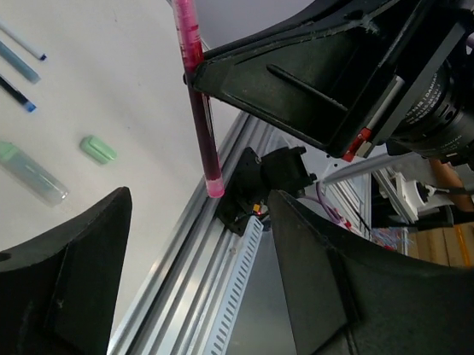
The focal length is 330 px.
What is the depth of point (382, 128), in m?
0.17
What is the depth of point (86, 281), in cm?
9.7
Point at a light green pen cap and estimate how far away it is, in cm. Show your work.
Pixel: (92, 145)
Opposite edges: (84, 139), (112, 160)
Apparent size = √((112 − 84)² + (160 − 139)²) = 35 px
Real size ≈ 4.5 cm
Depth = focal length × real size ÷ apparent size = 330 × 4.5 ÷ 35 = 42.4 cm
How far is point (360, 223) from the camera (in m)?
1.03
